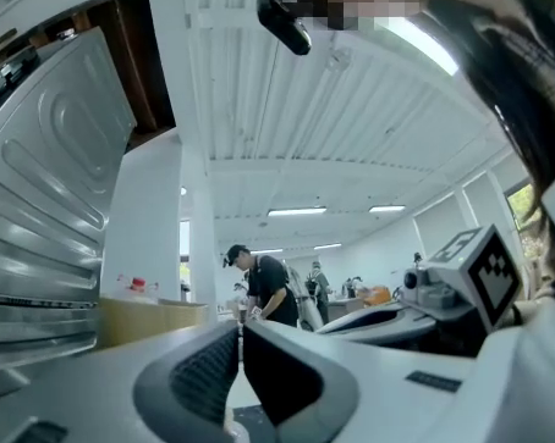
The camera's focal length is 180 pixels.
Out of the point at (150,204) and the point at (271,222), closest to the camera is the point at (150,204).
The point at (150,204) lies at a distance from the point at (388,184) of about four hundred thirty-four centimetres.
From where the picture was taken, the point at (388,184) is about three hundred eighty-five centimetres away.
